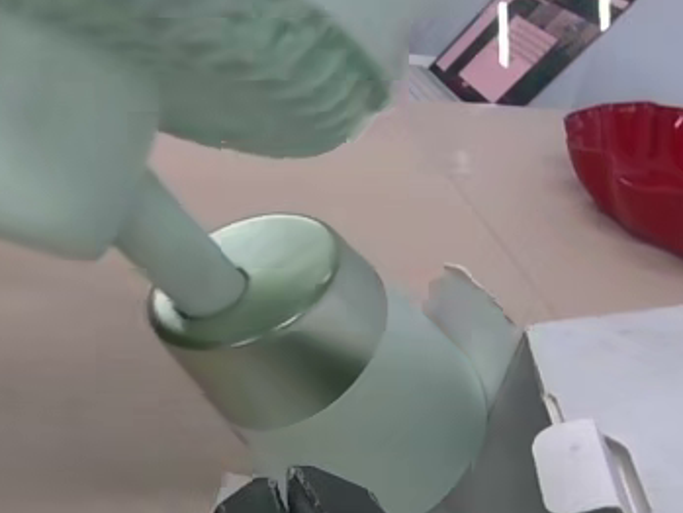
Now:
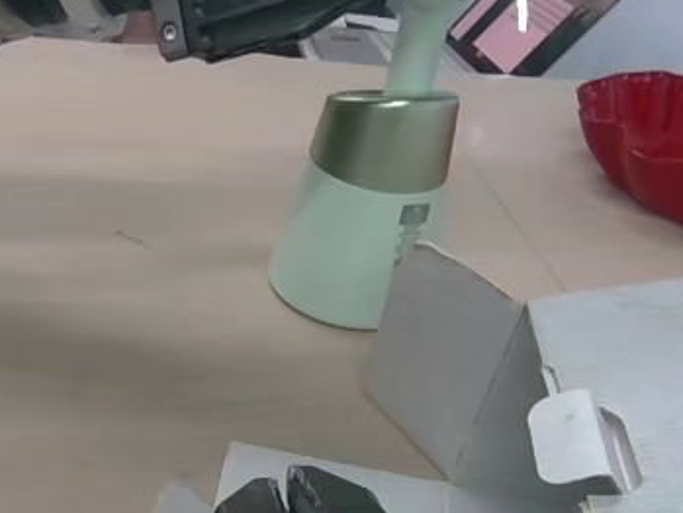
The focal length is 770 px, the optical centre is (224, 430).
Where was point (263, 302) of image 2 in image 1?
hidden
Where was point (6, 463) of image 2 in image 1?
out of view
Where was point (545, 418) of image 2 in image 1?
[549, 447]
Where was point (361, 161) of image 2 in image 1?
moved
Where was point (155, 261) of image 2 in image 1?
[147, 290]
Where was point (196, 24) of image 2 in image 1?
moved
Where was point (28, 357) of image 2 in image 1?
[18, 387]
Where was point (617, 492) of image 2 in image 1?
out of view
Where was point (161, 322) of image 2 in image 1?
[153, 351]
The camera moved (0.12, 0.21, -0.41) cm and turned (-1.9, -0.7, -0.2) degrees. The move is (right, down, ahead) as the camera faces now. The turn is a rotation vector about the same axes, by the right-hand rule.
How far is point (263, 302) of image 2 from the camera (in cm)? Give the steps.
Same point in image 1: hidden, so can't triangulate
Depth by eye ~ 33.9 cm
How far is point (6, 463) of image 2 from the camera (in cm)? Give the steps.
Same point in image 1: out of view, so can't triangulate
Depth by eye ~ 24.3 cm
